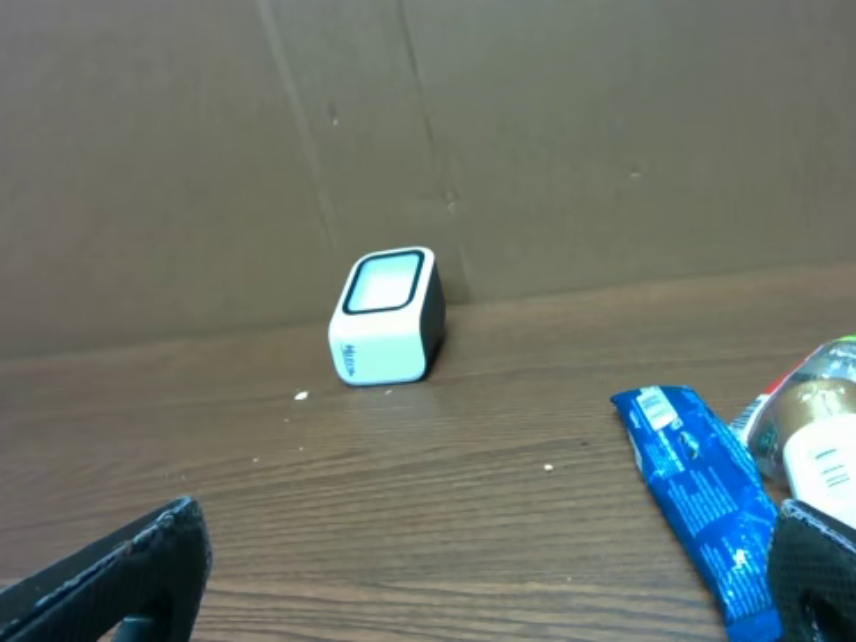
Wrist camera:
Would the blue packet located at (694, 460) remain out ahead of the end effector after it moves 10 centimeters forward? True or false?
True

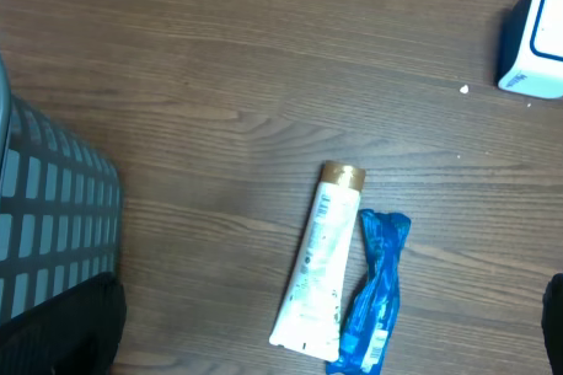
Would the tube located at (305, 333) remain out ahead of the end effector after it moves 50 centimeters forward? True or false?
False

